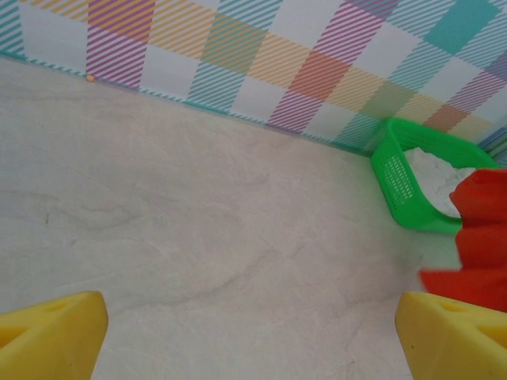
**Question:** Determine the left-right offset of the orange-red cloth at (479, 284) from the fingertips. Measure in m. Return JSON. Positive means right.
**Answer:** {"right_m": 0.297}

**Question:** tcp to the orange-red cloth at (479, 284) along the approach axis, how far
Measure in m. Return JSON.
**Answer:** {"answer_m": 0.235}

